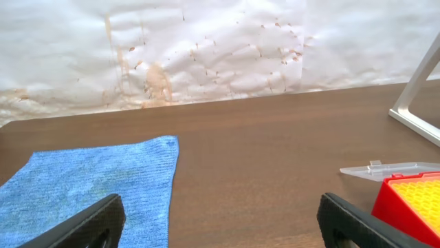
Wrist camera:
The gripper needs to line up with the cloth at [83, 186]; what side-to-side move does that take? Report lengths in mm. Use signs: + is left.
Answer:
231
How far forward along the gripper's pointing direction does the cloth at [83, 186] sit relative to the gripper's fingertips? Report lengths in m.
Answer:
0.196
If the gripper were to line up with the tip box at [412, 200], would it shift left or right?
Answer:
right
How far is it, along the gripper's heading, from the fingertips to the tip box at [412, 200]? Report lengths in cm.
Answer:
11.2
